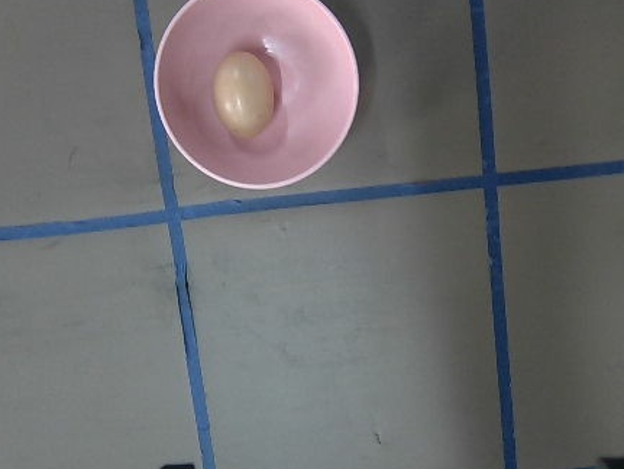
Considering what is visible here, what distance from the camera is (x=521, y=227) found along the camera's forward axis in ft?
1.620

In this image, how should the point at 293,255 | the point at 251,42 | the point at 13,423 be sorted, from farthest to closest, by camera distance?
1. the point at 13,423
2. the point at 293,255
3. the point at 251,42

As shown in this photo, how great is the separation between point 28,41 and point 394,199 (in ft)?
0.961

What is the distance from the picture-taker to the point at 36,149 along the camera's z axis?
0.512m

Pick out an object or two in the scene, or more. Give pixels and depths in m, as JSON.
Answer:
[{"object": "egg", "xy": [243, 91], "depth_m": 0.469}]

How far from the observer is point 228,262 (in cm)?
51.5

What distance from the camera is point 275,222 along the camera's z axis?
0.507 metres

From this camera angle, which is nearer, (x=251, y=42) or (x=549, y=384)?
(x=251, y=42)

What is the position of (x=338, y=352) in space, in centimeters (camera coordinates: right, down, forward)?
(2.0, 9.2, 52.0)

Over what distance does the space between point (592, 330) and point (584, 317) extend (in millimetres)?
12

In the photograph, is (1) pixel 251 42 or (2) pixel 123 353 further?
(2) pixel 123 353

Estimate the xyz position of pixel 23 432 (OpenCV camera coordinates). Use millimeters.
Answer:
(-232, 159, 549)

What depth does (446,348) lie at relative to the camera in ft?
1.681

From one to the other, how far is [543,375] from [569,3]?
276mm

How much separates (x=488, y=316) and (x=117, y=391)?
0.974 feet

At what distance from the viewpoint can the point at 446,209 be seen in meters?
0.496

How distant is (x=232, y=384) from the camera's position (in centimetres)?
53.0

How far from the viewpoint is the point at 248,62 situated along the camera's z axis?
0.469 meters
